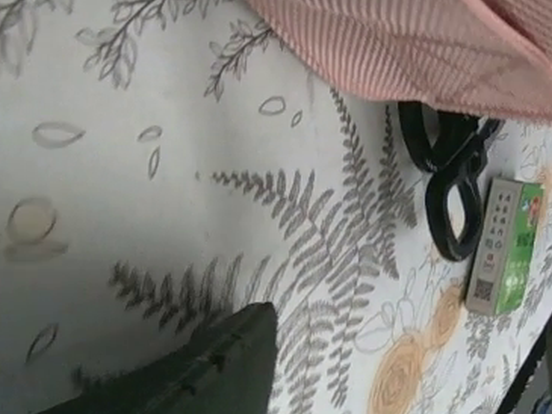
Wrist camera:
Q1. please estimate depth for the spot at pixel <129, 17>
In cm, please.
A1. 11.8 cm

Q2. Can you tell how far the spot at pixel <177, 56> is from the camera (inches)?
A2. 5.0 in

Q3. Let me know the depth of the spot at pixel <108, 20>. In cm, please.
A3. 11.5 cm

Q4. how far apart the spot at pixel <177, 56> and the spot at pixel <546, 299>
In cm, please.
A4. 33.6 cm

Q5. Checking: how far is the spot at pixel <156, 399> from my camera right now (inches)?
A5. 3.6 in

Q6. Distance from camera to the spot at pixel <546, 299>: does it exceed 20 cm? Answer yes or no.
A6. yes

